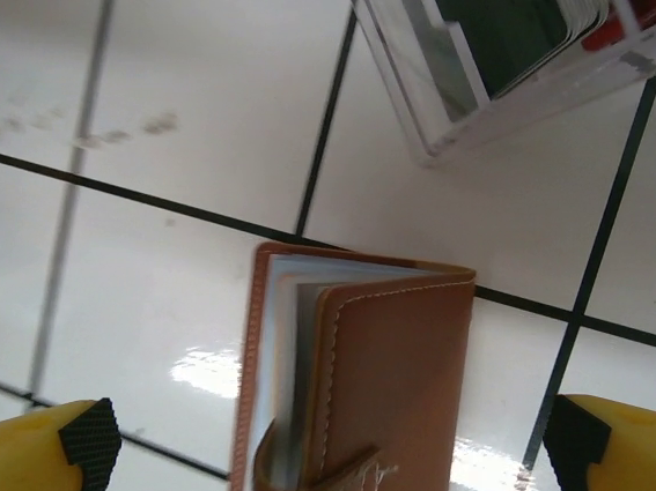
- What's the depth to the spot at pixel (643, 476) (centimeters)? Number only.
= 6.6
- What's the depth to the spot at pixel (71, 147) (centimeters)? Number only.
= 18.8
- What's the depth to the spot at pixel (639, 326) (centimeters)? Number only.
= 14.9
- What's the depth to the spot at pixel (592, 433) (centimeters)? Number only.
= 7.8
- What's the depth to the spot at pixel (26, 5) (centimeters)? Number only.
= 18.9
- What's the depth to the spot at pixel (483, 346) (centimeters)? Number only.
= 15.9
